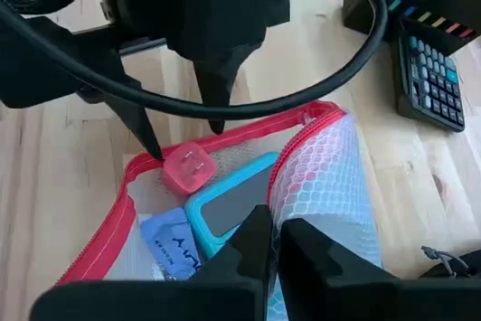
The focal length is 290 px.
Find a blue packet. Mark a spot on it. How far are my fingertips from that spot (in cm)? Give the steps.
Where the fingertips would meet: pixel (269, 214), depth ≈ 10.9 cm
Blue packet: pixel (165, 230), depth ≈ 21.8 cm
Forward = object depth - fingertip depth = 21.8 - 10.9 = 10.9 cm
Right of the fingertips ≈ -6.7 cm
Down from the fingertips ≈ 3.0 cm
Straight-line distance = √(forward² + right² + down²) = √(10.9² + (-6.7)² + 3.0²) = 13.1 cm
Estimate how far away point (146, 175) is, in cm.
25.7
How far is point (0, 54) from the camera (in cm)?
12.2
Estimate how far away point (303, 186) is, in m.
0.096
